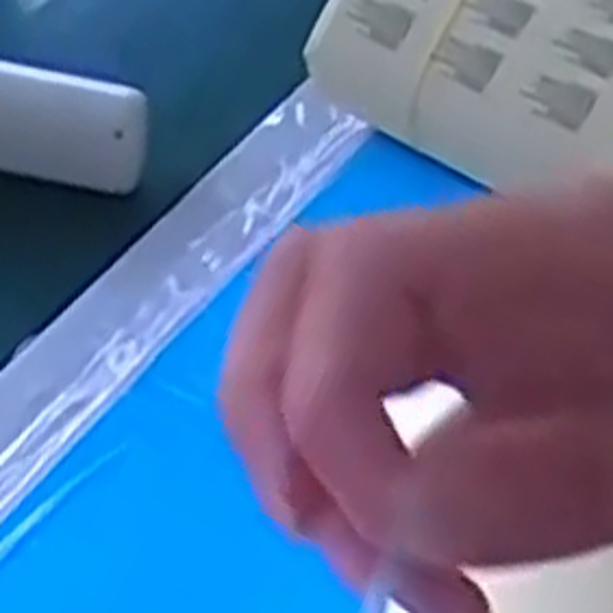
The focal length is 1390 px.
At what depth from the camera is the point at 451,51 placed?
50.1 centimetres

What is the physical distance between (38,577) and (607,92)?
24.8 cm

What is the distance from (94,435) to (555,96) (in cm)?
19.7

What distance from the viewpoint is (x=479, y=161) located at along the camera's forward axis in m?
0.507

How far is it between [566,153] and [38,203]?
0.653ft

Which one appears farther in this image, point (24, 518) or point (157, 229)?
point (157, 229)

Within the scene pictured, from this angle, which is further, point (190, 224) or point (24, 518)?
point (190, 224)

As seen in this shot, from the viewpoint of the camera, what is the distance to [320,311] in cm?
20.0

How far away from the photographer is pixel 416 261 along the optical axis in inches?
7.92

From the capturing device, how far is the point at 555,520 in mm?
202

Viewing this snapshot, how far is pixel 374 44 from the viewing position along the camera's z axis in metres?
0.509

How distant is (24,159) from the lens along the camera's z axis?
20.38 inches

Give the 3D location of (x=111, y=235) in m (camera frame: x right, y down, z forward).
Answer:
(-0.074, -0.027, 0.531)

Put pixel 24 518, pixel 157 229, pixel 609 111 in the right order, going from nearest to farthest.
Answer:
pixel 24 518
pixel 609 111
pixel 157 229

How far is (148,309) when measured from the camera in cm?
48.2

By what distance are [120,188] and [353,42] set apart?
4.04 inches

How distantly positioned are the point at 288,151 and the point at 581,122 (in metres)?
0.123

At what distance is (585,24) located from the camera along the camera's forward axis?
49.6cm

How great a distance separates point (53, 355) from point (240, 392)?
0.262 meters

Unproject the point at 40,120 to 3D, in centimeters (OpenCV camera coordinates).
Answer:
(-9.8, -6.8, 50.9)

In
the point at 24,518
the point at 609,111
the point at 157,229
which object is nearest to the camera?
the point at 24,518

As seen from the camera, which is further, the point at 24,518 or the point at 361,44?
the point at 361,44

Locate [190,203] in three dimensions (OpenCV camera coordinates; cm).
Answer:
(-4.4, -4.0, 53.3)
